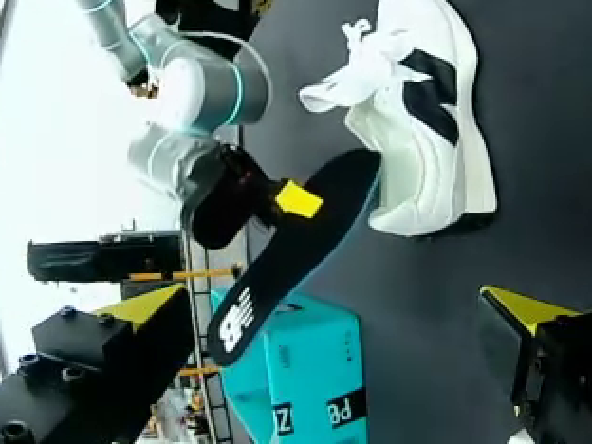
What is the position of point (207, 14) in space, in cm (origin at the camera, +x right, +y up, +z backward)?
(-56.3, 122.6, -214.9)

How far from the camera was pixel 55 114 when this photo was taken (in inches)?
112.93

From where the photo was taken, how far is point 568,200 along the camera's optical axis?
0.928 ft

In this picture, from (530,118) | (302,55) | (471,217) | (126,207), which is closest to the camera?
(530,118)

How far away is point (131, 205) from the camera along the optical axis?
123.40 inches

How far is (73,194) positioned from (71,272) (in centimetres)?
104.8

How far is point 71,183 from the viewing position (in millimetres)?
2949

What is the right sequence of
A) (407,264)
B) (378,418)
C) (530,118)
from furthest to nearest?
(378,418) → (407,264) → (530,118)

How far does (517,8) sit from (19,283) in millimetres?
3665

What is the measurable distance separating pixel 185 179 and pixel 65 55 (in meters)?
3.308

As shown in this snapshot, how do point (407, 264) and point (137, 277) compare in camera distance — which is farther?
point (137, 277)

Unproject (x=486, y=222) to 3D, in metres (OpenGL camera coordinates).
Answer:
(0.191, -0.007, -0.374)

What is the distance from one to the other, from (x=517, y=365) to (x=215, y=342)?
0.333 meters

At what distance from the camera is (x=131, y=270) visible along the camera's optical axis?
98.66 inches

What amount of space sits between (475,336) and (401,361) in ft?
0.506

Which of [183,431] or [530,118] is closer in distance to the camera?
[530,118]

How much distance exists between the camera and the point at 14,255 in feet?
9.118

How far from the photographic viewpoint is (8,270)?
2.761m

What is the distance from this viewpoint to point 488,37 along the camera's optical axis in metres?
0.335

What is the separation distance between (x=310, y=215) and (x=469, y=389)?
27.8 cm

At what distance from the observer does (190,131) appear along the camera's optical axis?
53.8 cm

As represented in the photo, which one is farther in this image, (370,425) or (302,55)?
(302,55)

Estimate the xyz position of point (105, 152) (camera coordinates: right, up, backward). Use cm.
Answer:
(-159.6, 50.7, -303.8)
